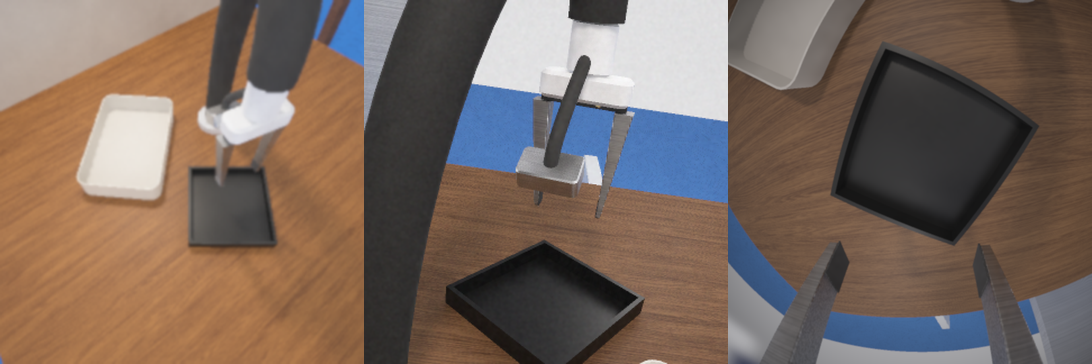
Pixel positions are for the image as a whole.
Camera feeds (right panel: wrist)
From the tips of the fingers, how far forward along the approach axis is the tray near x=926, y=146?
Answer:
139 millimeters.
